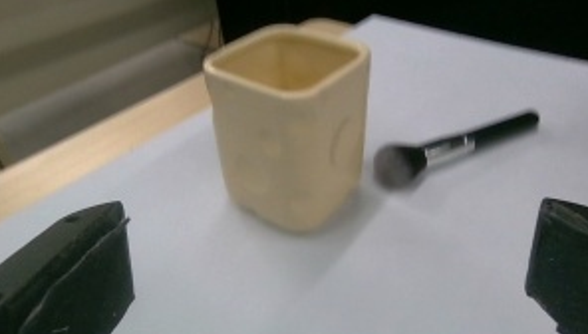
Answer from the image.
> Estimate depth: the point at [44, 148]. (Unit: cm) Reply in plain English.
That's 148.6cm.
> Need to know the nearer one: the point at [207, 315] or the point at [6, 58]. Reply in plain English.
Looks like the point at [207, 315].
> Along the viewing direction, how far away is the point at [348, 52]? (Unit: cm) Reply in plain English.
Approximately 27.6cm.
> How far back from the lens is the point at [561, 227]? (Unit: cm) Reply in plain English.
8.1cm, roughly.
> what depth is the point at [310, 239] at
(Unit: cm) Reply in plain English.
28.9cm, roughly.
> How far from the camera would you say the point at [386, 132] is? (Unit: cm) Reply in plain English.
38.7cm from the camera.
